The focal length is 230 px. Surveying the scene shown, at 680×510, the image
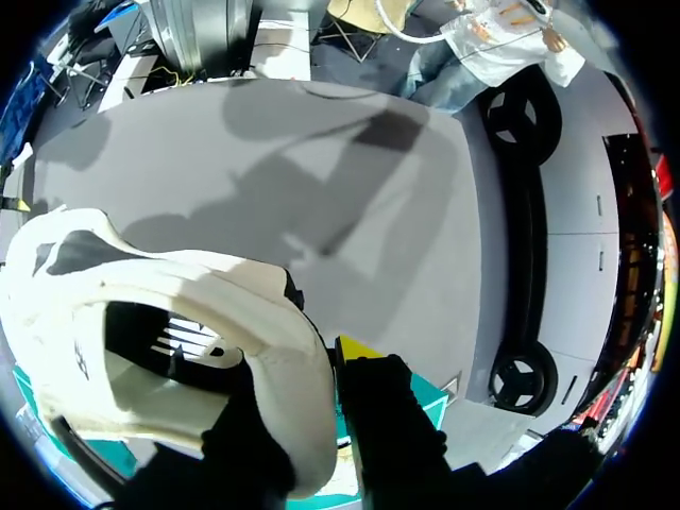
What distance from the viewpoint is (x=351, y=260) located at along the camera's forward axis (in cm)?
39.6

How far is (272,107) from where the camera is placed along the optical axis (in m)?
0.344

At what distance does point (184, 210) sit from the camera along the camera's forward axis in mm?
305

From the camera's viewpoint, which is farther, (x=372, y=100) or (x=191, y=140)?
(x=372, y=100)

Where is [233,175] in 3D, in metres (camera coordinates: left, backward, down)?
(0.164, -0.330, -0.130)

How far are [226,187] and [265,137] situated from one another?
0.363ft

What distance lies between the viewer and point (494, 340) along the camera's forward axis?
69.03 inches

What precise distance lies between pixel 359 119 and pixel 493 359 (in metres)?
2.610

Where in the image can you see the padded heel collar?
[288,352]

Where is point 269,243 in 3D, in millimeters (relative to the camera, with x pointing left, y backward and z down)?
(102, -352, -17)

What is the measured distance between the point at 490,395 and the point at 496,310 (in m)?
1.218

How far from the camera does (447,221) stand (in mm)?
471

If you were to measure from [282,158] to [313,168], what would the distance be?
0.058 m

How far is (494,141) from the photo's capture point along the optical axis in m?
1.710

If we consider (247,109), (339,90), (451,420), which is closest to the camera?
(247,109)

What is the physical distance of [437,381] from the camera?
484 mm

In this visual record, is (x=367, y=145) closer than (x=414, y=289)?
Yes

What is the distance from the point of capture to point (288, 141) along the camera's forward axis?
1.168ft
